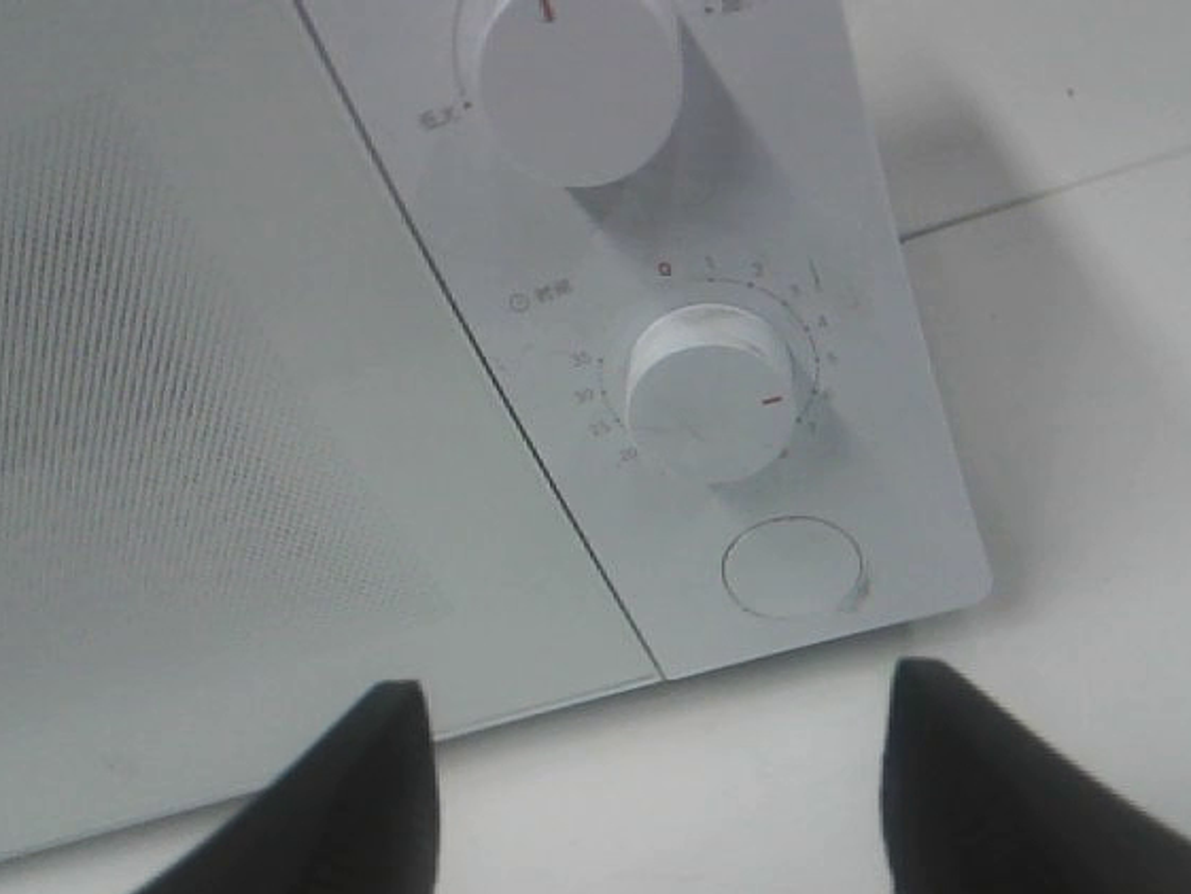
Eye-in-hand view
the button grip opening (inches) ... 1.4
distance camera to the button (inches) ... 10.5
